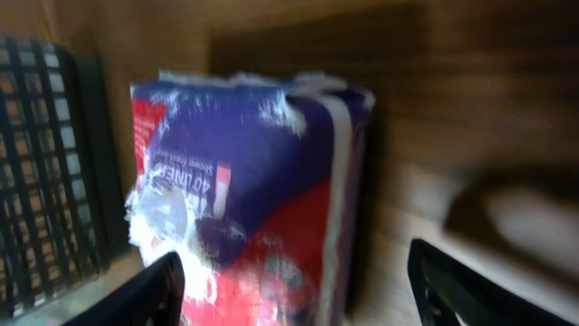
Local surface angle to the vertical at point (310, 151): 16°
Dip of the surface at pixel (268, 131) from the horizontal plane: 20°
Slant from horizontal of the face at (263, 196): 34°
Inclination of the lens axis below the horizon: 42°
